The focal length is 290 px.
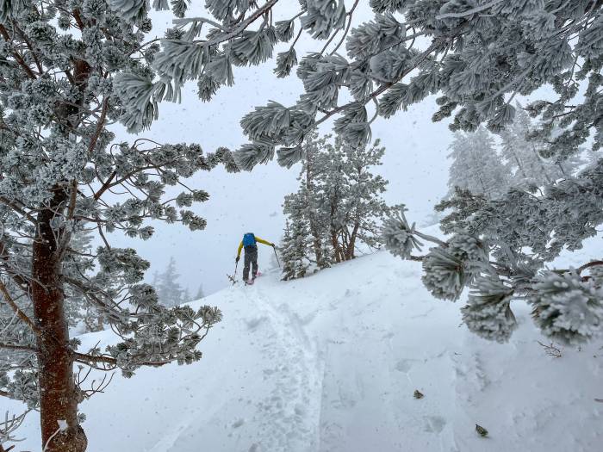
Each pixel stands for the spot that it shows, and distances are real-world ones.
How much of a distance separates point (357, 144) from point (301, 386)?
17.8 ft

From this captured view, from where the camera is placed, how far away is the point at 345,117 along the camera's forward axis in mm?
2037

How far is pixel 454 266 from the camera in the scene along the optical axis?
1.15 m

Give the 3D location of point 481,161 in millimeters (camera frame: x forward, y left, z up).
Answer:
(23203, -14353, 5138)

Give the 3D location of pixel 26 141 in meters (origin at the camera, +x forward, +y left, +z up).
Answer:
(2.65, 2.50, 0.77)

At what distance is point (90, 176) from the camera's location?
340 cm

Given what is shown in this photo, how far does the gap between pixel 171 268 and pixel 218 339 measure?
1872 inches

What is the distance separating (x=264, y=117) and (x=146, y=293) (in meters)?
3.32

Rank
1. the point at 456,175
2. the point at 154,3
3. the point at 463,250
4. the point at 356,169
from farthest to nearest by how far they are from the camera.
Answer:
the point at 456,175
the point at 356,169
the point at 154,3
the point at 463,250

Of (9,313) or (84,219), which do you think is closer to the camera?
(84,219)

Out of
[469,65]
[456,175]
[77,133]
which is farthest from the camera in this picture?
[456,175]

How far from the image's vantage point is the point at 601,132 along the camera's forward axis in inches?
161

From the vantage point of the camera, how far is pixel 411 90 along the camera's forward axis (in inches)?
94.0

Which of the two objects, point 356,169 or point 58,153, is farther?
point 356,169

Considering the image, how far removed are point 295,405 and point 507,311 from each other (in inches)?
214

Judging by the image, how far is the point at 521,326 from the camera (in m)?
5.59

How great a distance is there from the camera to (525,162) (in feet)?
81.5

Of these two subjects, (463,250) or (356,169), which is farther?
(356,169)

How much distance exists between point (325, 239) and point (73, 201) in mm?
15705

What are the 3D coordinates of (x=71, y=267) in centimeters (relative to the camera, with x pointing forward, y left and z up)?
(385, 304, -55)

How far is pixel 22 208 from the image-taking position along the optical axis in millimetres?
3043

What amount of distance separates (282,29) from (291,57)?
225 millimetres

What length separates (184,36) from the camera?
136 centimetres
